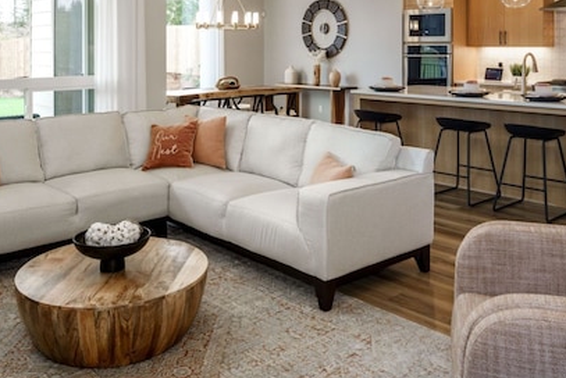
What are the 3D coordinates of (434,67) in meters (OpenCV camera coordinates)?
(2.00, -1.61, 8.87)

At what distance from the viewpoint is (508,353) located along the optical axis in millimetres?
1840

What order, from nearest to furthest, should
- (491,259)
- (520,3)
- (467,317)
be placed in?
(467,317)
(491,259)
(520,3)

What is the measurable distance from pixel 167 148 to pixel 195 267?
75.5 inches

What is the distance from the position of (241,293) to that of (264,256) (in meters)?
0.25

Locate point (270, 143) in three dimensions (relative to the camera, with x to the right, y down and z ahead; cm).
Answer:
(-9, -32, 479)

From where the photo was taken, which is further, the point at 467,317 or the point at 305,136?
the point at 305,136

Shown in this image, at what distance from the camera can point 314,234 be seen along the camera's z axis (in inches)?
138

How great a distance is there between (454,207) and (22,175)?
3.48 meters

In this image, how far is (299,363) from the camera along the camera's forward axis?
9.74 feet

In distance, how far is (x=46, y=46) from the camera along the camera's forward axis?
5684 millimetres

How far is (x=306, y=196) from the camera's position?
354 cm

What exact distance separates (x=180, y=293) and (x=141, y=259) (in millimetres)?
497

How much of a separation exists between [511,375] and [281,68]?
375 inches

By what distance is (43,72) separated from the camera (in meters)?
5.69

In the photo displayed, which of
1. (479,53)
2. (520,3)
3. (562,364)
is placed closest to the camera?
(562,364)

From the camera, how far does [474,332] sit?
1.91 metres

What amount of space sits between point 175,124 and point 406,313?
2.60 metres

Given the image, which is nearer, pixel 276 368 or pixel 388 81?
pixel 276 368

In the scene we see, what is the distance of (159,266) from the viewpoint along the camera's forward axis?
3288 millimetres

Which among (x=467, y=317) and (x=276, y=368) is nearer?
(x=467, y=317)

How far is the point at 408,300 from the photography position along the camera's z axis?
145 inches

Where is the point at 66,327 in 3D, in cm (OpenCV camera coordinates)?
(-90, 57, 282)
